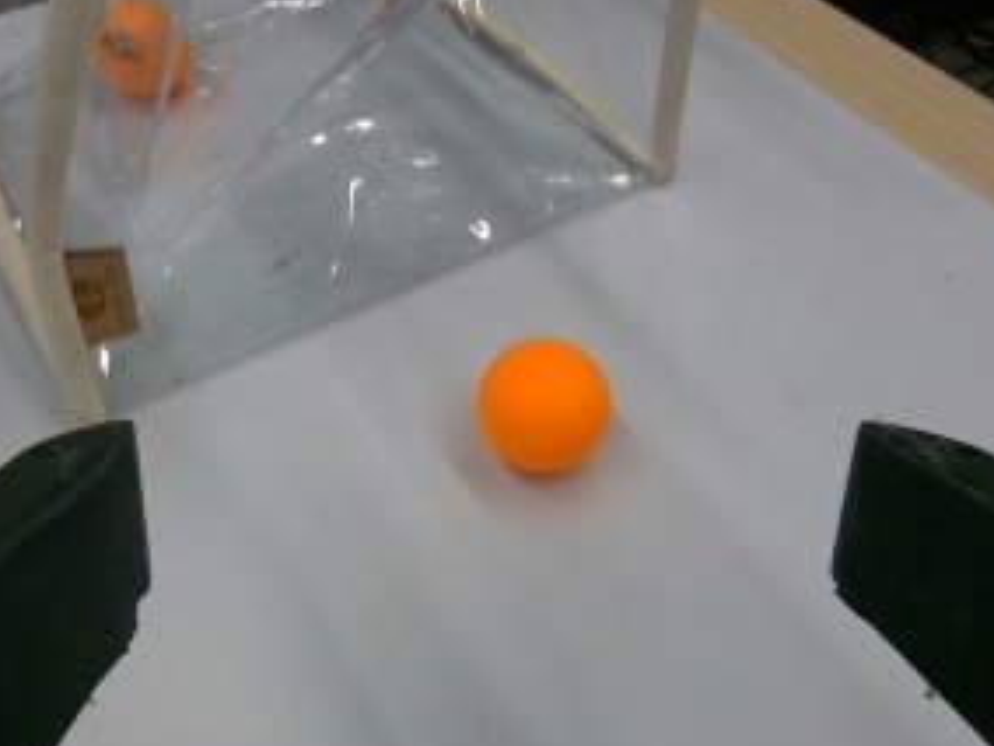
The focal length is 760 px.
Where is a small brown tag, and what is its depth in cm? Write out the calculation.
Position in the image: (99, 295)
Edges: (73, 301), (131, 286)
Span in the image = √((131 − 73)² + (301 − 286)²) = 60 px
Actual span ≈ 1.7 cm
Depth = focal length × actual span / span in the image = 760 × 1.7 / 60 = 21.5 cm
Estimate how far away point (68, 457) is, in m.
0.075
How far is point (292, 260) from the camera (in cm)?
29.1
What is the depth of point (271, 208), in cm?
30.7
